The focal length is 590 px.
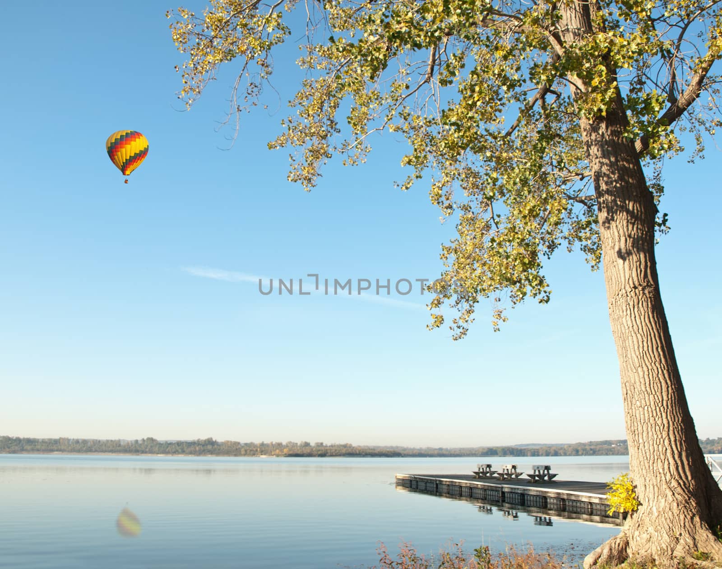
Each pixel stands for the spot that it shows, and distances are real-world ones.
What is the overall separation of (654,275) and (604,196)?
157 cm

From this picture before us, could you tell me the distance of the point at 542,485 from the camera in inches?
1099

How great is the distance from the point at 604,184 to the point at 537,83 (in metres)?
2.09

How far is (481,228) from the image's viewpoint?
45.3 feet

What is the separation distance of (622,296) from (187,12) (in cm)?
911

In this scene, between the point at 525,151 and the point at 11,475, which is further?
the point at 11,475

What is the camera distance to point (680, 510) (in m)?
8.41

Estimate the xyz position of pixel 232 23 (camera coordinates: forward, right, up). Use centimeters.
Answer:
(1114, -243, 495)

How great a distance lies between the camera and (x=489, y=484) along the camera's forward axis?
2961cm

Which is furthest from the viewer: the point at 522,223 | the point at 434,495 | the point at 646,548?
the point at 434,495

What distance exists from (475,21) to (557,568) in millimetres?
8545

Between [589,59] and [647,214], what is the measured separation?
2.69m

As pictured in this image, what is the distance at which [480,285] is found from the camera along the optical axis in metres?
13.5

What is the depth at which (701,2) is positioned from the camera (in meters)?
10.7

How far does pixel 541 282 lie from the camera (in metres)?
12.4

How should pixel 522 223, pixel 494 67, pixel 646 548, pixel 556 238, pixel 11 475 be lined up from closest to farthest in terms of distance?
pixel 646 548, pixel 494 67, pixel 522 223, pixel 556 238, pixel 11 475

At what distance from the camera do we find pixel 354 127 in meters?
13.1

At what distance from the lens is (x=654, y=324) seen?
9.20m

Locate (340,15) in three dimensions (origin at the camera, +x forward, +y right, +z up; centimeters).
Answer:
(1238, -42, 566)

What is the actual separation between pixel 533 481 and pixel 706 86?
22850mm

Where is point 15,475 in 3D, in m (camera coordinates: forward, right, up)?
(69.50, -40.86, -22.60)

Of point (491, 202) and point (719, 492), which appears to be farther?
point (491, 202)

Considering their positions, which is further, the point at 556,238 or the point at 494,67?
the point at 556,238
